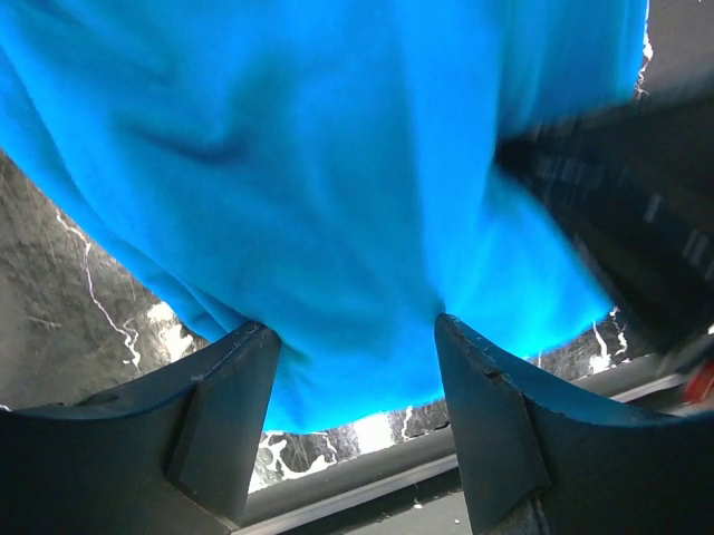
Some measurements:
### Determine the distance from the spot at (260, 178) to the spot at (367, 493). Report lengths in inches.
roughly 6.2 inches

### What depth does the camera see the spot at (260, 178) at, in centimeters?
roughly 11.7 centimeters

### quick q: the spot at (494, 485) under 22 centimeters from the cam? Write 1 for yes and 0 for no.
1

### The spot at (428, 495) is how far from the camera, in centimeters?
roughly 21.1 centimeters

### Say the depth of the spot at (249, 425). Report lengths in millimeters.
roughly 124 millimeters

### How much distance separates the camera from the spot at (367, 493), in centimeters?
roughly 20.4 centimeters

